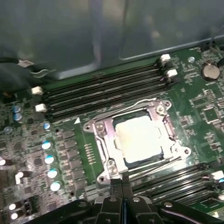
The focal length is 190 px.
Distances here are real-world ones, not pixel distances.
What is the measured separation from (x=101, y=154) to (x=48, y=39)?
0.118 m

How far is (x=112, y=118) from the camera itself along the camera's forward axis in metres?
0.200

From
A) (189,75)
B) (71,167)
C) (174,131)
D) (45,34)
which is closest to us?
(45,34)

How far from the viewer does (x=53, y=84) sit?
212mm

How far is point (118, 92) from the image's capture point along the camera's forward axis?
0.212 metres

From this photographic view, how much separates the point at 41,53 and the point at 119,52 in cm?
8.2

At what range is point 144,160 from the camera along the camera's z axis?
0.618 feet

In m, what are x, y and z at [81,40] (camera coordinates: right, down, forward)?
(-0.028, -0.065, 0.170)

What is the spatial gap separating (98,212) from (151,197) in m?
0.096

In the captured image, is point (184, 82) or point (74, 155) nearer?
point (74, 155)

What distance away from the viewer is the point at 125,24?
164 millimetres

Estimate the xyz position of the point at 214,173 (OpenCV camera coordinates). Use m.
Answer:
(0.100, 0.059, 0.178)

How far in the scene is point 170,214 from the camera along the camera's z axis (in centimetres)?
10.0

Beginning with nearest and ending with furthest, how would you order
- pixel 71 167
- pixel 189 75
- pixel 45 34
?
pixel 45 34 < pixel 71 167 < pixel 189 75

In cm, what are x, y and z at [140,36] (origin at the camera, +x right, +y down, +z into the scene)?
(2.9, -7.6, 18.8)

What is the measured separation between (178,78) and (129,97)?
2.24 inches

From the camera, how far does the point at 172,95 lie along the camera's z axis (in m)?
0.217

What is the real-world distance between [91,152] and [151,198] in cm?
7.5

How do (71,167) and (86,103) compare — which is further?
(86,103)

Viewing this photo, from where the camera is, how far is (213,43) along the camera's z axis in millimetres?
228

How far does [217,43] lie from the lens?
0.249 meters

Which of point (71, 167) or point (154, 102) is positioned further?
point (154, 102)

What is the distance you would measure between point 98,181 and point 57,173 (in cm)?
4.1
